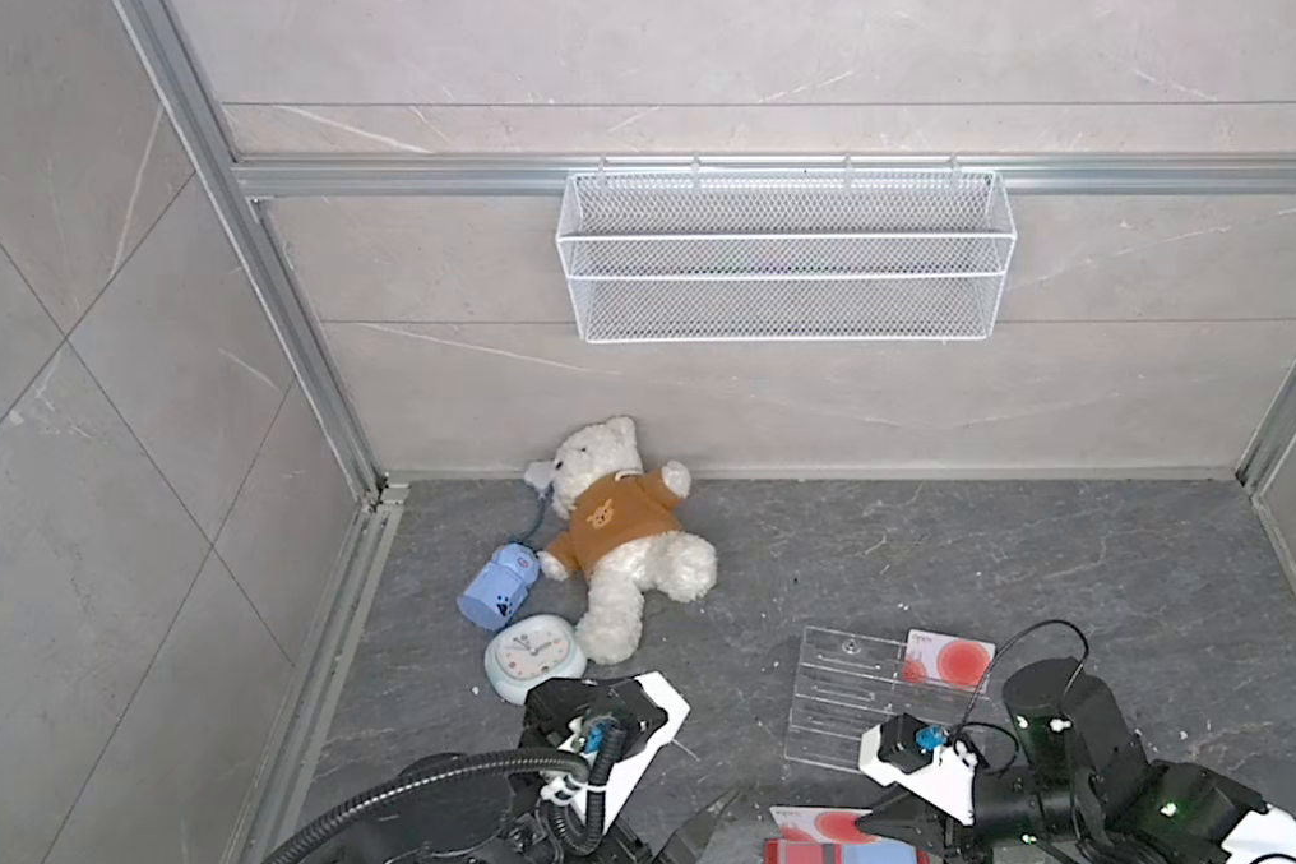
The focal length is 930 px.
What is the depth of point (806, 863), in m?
0.90
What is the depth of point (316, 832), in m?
0.37
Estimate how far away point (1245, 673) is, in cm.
104.9
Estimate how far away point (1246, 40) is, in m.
0.86
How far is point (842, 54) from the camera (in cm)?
85.5
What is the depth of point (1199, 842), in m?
0.55
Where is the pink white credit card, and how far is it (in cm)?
(929, 657), 93.7 cm
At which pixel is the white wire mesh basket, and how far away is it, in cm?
(707, 267), 90.2 cm
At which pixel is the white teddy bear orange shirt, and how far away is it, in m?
(618, 525), 1.072 m
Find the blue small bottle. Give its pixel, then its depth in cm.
(494, 596), 104.6 cm
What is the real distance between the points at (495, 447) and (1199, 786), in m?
0.94
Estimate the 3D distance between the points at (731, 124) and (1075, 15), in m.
0.33
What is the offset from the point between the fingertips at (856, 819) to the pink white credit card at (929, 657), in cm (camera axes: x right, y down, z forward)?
9.1, -10.8, 19.6
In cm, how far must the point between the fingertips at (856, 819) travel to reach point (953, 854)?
11.2
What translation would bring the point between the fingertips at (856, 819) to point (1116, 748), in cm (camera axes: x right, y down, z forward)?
15.8, -8.4, -13.4
